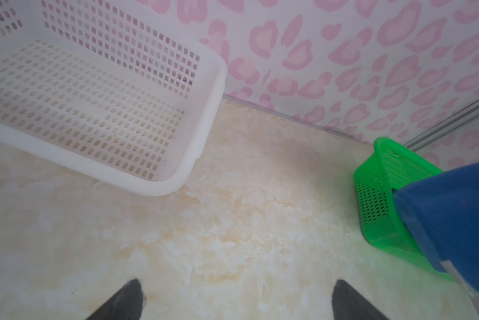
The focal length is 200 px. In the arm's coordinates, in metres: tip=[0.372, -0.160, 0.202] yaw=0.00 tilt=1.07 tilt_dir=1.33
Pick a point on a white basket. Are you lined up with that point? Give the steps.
White basket: pixel (85, 85)
Going straight down, the gripper lands at: (170, 305)
Offset right in the image ~ -0.181 m
Offset up in the image ~ 0.285 m
Image right, in the arm's axes = (cos(yaw), sin(yaw)) = (cos(0.00), sin(0.00)) = (1.000, 0.000)
Image up, in the arm's axes = (-sin(yaw), cos(yaw)) = (0.000, 1.000)
Move = offset right * image right + offset up * image up = -0.181 * (1.000, 0.000) + 0.285 * (0.000, 1.000) = (-0.181, 0.285) m
Target = tip + move = (0.372, -0.160) + (-0.181, 0.285) = (0.191, 0.125) m
Length of the move = sqrt((-0.181)**2 + 0.285**2) = 0.338 m
Lined up (within 0.02 m)? 0.338 >= 0.02, so no
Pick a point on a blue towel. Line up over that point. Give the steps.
Blue towel: pixel (462, 210)
Going straight down, the gripper lands at: (170, 305)
Offset right in the image ~ 0.356 m
Offset up in the image ~ 0.101 m
Image right, in the arm's axes = (cos(yaw), sin(yaw)) = (cos(0.00), sin(0.00)) = (1.000, 0.000)
Image up, in the arm's axes = (-sin(yaw), cos(yaw)) = (0.000, 1.000)
Move = offset right * image right + offset up * image up = 0.356 * (1.000, 0.000) + 0.101 * (0.000, 1.000) = (0.356, 0.101) m
Target = tip + move = (0.372, -0.160) + (0.356, 0.101) = (0.728, -0.059) m
Length of the move = sqrt(0.356**2 + 0.101**2) = 0.370 m
Already lined up (within 0.02 m)? 0.370 >= 0.02, so no
